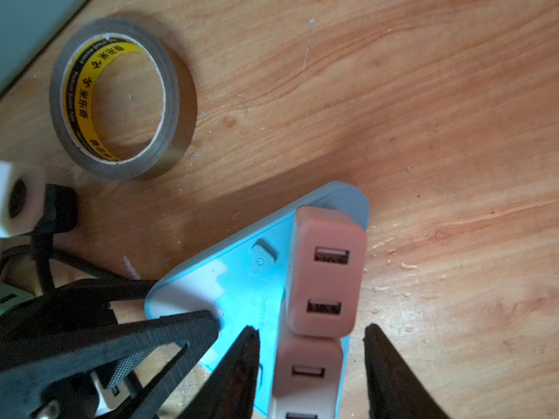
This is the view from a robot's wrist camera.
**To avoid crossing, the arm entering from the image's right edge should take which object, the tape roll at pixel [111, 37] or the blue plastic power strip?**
The blue plastic power strip.

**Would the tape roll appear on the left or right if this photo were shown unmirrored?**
Left.

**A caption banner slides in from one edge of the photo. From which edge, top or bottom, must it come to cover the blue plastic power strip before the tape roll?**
Bottom.

